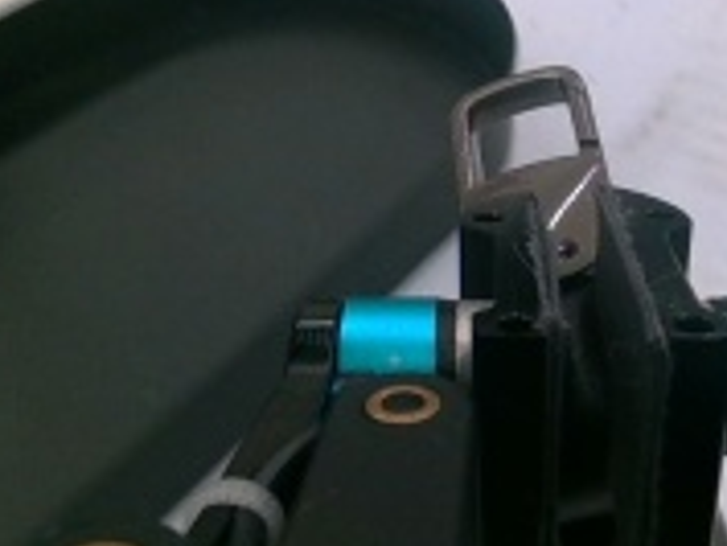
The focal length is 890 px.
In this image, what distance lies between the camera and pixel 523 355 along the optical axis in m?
0.082

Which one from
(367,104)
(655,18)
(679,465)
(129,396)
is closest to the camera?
(679,465)

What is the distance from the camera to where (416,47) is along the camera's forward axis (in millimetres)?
311

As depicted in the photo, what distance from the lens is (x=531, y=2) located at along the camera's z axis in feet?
1.081

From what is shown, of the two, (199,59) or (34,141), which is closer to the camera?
(34,141)

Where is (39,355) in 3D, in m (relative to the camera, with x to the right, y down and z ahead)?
(-0.080, 0.020, 0.236)

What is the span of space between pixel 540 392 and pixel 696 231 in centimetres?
17.8

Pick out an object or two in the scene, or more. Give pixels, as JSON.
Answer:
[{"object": "metal clasp", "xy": [536, 158]}]

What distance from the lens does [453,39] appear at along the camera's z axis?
1.001 feet

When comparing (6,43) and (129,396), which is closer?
(129,396)

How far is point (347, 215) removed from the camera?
0.259 metres

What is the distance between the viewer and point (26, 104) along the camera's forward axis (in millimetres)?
307

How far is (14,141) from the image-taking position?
295mm

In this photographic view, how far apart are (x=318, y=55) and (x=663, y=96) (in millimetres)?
119

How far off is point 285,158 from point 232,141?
19 mm

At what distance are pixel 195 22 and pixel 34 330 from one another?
0.140 m

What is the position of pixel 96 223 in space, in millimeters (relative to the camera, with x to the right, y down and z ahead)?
(-75, -14, 267)

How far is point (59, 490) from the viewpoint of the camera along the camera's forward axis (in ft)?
0.685
